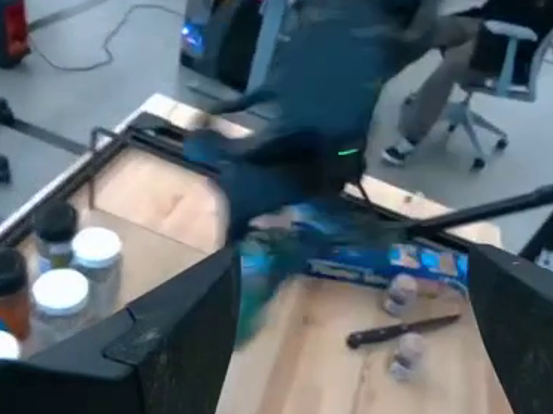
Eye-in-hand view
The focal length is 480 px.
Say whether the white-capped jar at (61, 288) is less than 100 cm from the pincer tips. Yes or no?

Yes

